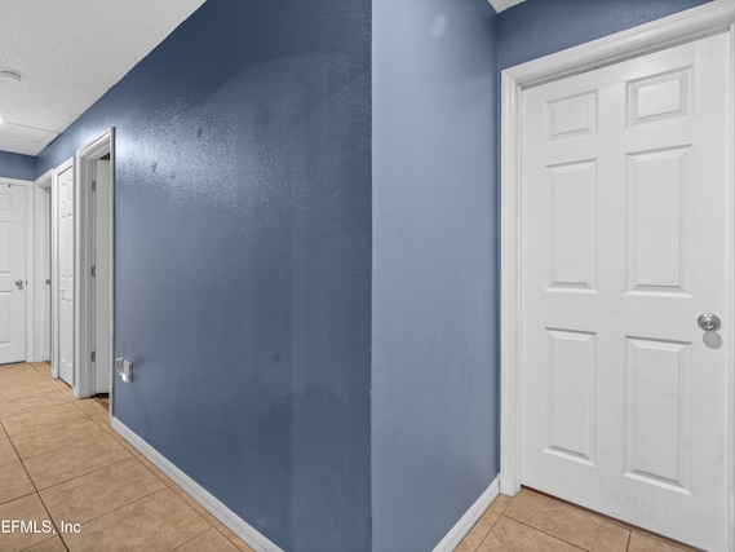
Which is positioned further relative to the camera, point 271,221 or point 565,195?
point 565,195

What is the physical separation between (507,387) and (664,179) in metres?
1.15

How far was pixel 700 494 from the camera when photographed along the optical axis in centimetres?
165

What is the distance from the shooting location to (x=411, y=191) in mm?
1440

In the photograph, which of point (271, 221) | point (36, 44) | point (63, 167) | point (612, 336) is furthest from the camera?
point (63, 167)

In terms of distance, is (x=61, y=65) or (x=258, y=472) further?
(x=61, y=65)

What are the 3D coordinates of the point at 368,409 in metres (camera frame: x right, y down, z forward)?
(0.00, 0.42, 1.25)

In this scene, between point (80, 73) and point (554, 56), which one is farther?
point (80, 73)

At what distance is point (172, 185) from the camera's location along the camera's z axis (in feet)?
6.98

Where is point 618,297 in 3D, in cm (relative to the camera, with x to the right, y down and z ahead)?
(111, 10, 182)

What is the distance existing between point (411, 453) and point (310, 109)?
1274mm

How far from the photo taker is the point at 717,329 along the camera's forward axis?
5.31 feet

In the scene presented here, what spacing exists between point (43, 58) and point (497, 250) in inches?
117

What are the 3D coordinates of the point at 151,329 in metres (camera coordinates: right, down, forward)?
(-1.27, 0.31, 2.30)

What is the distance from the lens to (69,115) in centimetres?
330

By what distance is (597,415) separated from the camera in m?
1.88

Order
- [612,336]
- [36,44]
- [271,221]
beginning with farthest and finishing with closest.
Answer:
[36,44]
[612,336]
[271,221]

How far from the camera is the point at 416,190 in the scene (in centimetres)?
147

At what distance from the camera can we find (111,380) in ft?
9.03

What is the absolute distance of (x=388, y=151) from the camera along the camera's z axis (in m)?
1.31

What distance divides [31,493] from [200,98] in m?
2.16

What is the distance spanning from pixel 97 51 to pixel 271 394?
2.32m

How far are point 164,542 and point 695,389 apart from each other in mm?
2258
